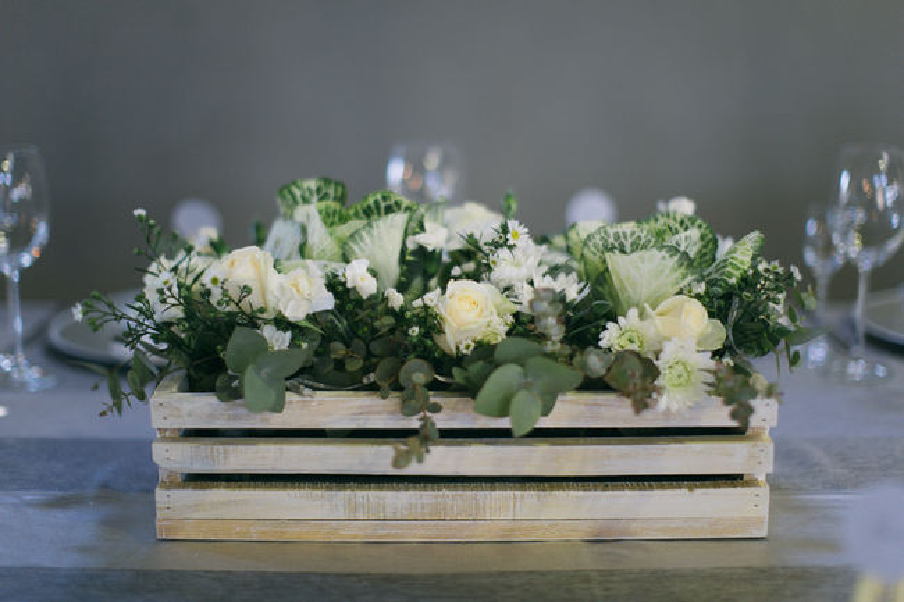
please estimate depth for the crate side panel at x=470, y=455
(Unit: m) 0.94
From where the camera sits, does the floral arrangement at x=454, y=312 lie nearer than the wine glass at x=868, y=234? Yes
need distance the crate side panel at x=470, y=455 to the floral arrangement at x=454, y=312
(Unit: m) 0.10
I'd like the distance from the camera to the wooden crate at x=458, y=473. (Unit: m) 0.95
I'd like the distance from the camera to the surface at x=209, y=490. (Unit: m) 0.95
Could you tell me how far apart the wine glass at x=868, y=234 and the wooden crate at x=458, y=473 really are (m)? 0.58
